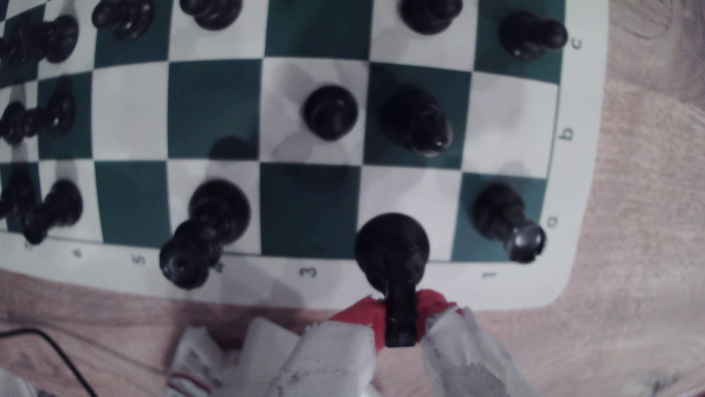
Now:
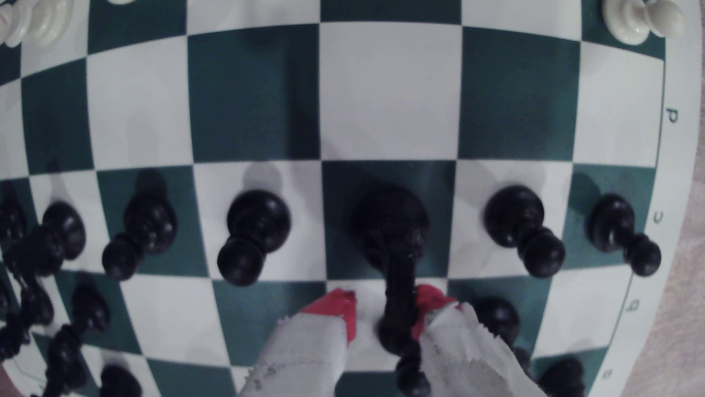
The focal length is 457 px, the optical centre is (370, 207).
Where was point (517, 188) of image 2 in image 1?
out of view
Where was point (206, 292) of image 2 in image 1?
[164, 75]
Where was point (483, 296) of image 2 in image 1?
[404, 85]
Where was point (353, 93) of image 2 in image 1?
out of view
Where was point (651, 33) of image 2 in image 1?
out of view
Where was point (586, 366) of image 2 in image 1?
[525, 200]
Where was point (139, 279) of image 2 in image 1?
[112, 72]
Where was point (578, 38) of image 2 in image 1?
out of view
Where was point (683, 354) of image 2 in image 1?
[643, 232]
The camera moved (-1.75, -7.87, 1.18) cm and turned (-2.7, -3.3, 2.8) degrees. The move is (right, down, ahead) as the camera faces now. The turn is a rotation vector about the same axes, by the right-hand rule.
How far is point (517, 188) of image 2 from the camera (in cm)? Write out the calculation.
In image 1: out of view, so can't triangulate
Estimated depth ≈ 12.3 cm
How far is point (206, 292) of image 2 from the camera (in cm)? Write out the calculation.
In image 1: (164, 75)
Lens distortion: too large to triangulate
Estimated depth ≈ 13.4 cm
